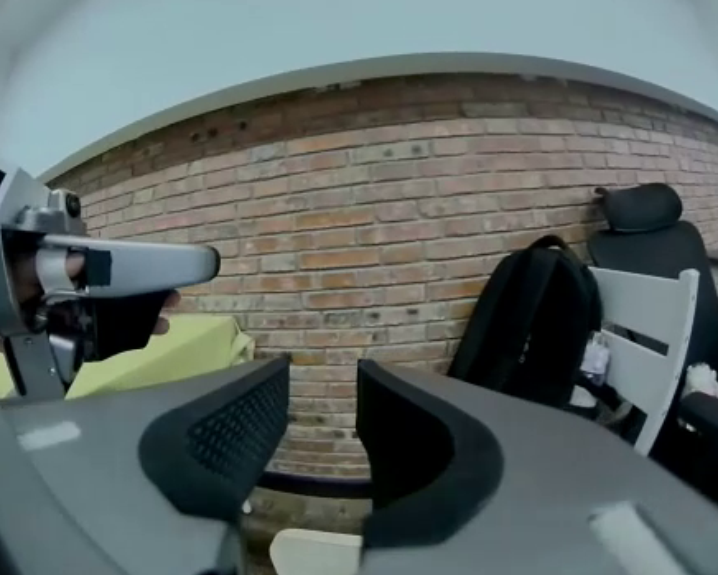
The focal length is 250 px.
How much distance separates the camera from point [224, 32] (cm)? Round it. 44 cm
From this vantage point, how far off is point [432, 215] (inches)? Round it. 26 in
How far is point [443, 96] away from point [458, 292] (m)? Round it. 0.58 m
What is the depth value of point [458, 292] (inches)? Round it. 28 in
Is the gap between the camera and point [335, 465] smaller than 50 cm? No
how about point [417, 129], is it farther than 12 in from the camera Yes
